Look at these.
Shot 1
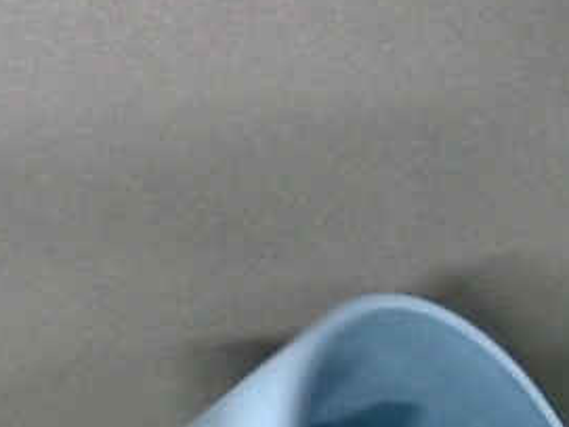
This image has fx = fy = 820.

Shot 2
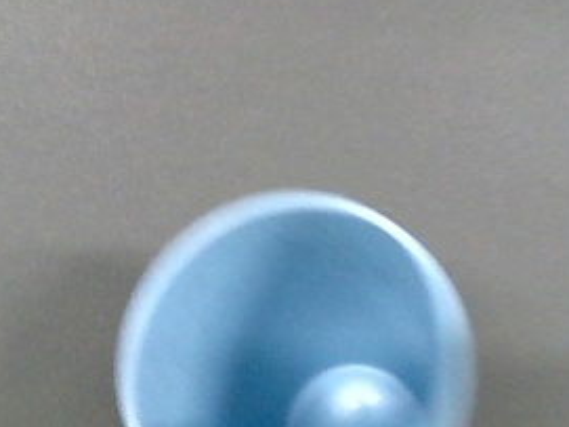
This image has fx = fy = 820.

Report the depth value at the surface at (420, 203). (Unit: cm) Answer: 28.7 centimeters.
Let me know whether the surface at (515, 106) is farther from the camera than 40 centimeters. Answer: No.
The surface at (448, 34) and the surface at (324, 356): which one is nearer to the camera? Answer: The surface at (324, 356).
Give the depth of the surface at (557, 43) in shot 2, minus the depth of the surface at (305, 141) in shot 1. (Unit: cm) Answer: 12.9 centimeters.
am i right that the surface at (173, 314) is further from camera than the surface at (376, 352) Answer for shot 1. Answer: Yes.
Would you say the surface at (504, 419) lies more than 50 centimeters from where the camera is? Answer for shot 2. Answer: No.
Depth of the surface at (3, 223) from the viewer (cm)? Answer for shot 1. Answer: 19.8 centimeters.
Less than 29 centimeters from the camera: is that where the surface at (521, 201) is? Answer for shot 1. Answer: Yes.
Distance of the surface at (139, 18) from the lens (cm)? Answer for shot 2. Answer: 27.0 centimeters.
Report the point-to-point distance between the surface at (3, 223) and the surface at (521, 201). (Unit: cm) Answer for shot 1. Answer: 12.2 centimeters.
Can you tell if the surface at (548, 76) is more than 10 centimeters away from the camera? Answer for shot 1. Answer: Yes.
